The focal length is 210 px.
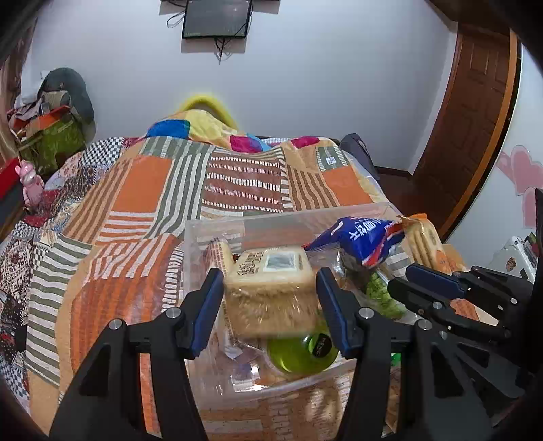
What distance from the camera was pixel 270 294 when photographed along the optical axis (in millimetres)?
115

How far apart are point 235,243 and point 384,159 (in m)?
2.062

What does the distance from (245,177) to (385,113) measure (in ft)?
5.408

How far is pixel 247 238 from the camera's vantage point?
209 mm

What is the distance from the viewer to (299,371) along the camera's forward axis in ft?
0.342

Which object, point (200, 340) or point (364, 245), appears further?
point (364, 245)

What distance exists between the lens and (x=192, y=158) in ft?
1.580

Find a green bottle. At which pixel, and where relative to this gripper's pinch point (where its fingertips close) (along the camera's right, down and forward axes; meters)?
(299, 353), offset (0.017, 0.048, -0.021)

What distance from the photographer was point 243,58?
1033 millimetres

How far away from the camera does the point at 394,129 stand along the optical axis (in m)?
1.572

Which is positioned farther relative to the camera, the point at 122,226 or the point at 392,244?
the point at 122,226

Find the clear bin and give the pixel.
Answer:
(210, 231)

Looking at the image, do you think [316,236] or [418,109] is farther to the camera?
[418,109]

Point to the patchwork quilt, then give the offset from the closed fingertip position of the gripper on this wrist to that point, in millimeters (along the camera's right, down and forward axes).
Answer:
(136,204), offset (-297, -68, 256)

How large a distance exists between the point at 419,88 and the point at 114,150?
2.292 meters

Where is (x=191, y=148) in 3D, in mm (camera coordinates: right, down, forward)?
(-222, -194, 519)

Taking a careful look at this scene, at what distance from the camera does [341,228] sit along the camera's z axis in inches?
7.59

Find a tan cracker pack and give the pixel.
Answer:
(272,288)

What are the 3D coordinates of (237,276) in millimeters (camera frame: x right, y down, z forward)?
(-21, 35, 123)

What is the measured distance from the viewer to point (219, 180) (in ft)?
1.438

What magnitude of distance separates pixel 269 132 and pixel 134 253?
1.390 metres
